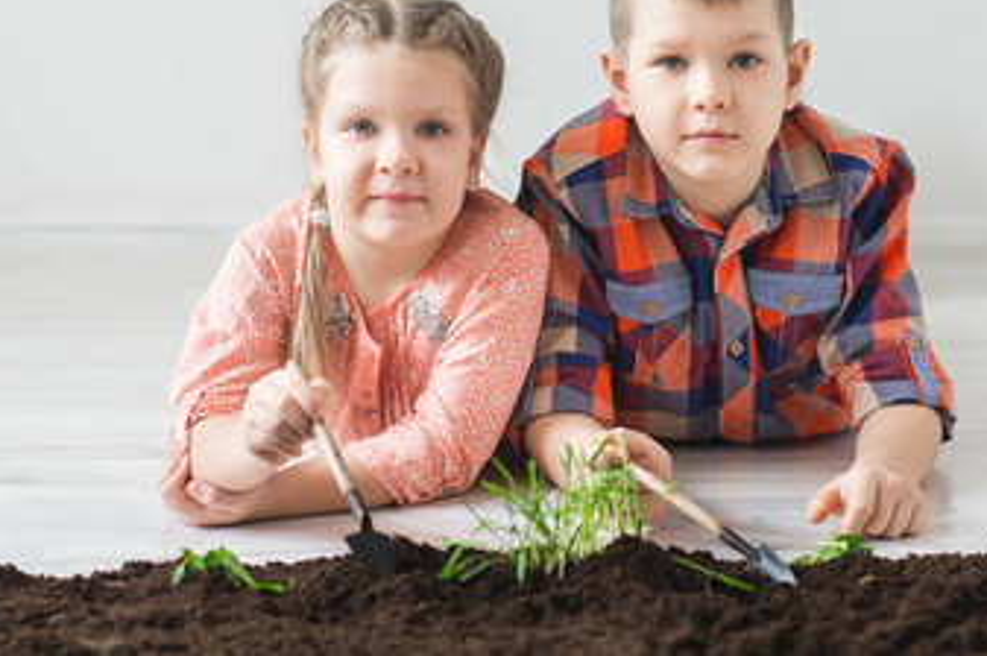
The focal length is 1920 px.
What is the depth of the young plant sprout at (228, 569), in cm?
191.2
